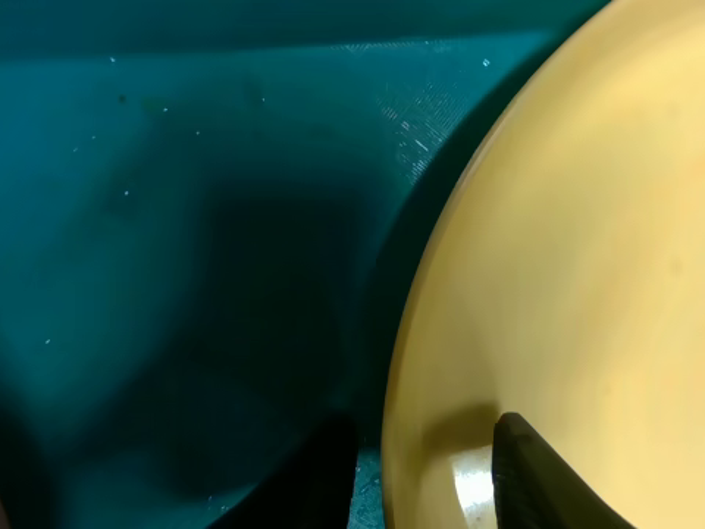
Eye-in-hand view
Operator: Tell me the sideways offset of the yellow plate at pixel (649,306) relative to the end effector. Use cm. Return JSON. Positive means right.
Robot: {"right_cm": 5.0}
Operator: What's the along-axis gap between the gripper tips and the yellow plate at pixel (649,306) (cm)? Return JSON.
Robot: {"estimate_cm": 1.9}
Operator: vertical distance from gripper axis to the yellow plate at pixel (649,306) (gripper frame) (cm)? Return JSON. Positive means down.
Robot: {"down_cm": -1.8}
